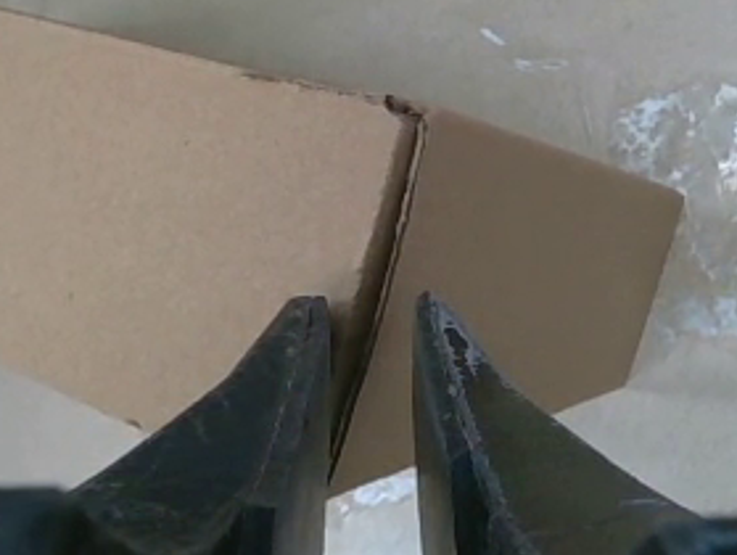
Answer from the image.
Relative to the camera, pixel (616, 218) sits at a depth of 9.9in.
Pixel (590, 228) lies at roughly 9.3in from the camera.
The distance from pixel (730, 30) to pixel (421, 196) is 7.3in.
In camera coordinates, pixel (355, 191) has a depth of 5.8in.
The depth of pixel (421, 196) is 6.0in.
A straight line from pixel (616, 218) to pixel (17, 262) would be 5.6in long.
